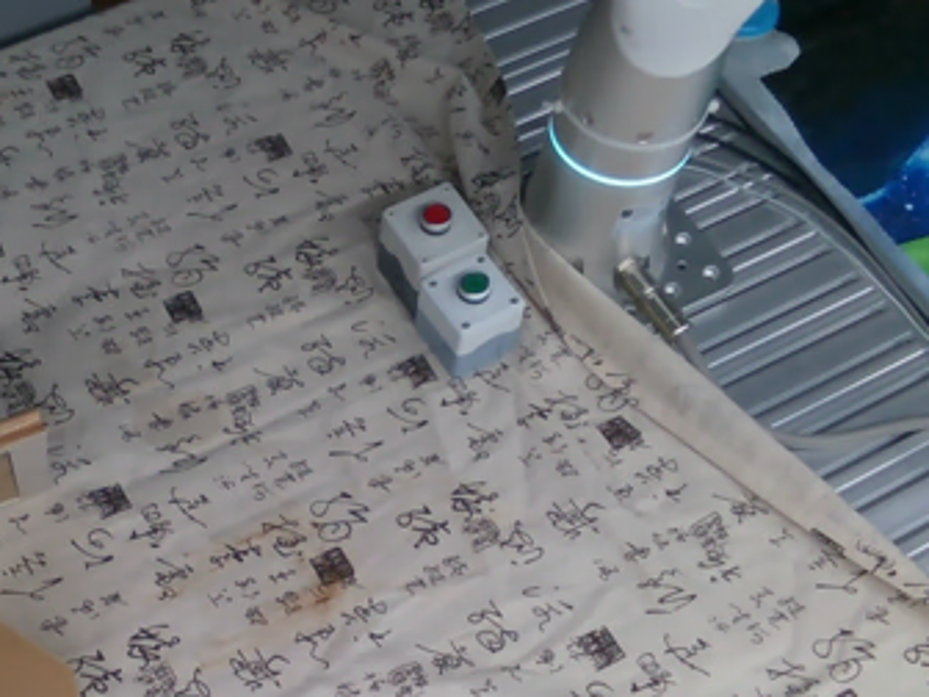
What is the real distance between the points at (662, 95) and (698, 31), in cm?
6.7
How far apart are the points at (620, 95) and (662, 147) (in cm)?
7.1
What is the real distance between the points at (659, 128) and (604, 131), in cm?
4.3
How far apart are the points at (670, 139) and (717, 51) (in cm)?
9.2
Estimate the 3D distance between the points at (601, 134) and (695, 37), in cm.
12.1
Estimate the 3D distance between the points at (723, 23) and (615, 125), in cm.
12.4
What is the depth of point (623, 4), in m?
0.924
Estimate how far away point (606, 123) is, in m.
1.031
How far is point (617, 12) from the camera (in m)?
0.938
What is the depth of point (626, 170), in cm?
106.7
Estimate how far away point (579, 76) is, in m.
1.025
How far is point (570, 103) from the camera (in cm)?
105.1
